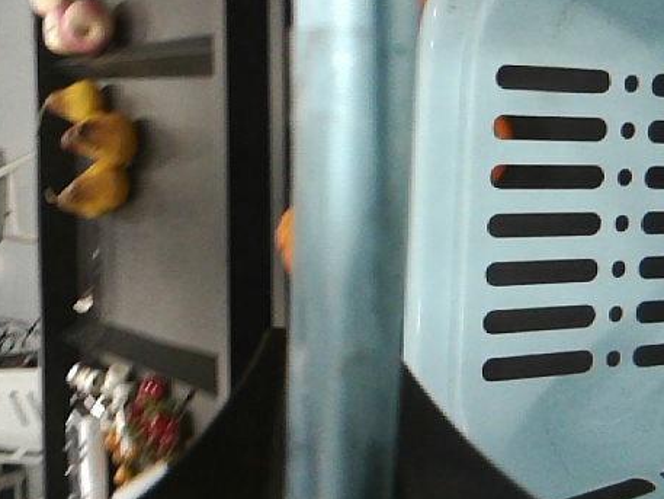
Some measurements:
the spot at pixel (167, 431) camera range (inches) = 40
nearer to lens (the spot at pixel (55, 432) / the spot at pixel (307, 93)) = spot at pixel (307, 93)
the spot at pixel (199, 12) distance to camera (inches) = 36
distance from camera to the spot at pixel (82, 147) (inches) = 42
